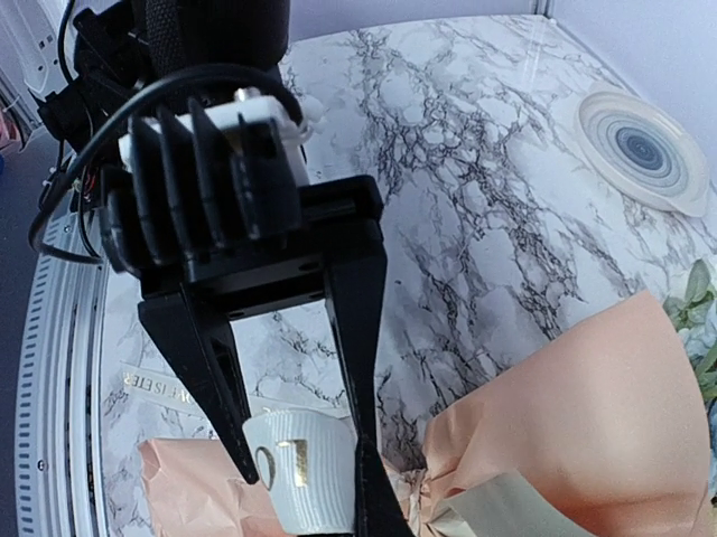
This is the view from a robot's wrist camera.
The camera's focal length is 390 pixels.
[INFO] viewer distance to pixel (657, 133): 360 millimetres.
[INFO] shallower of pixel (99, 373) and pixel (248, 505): Pixel (248, 505).
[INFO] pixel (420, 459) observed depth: 239 millimetres.
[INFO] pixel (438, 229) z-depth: 331 millimetres.
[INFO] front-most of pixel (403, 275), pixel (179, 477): Pixel (179, 477).
